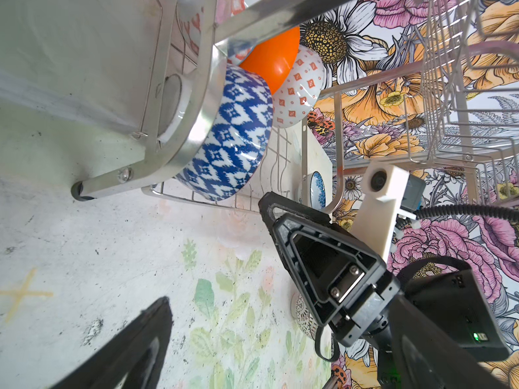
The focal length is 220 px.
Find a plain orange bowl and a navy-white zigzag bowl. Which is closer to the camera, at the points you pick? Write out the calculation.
Plain orange bowl: pixel (270, 59), depth ≈ 24.3 cm
Navy-white zigzag bowl: pixel (224, 163), depth ≈ 16.2 cm
Depths: 16.2 < 24.3
Closer to the camera: navy-white zigzag bowl
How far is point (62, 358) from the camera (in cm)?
16.9
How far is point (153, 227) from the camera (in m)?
0.239
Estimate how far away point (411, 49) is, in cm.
46.6
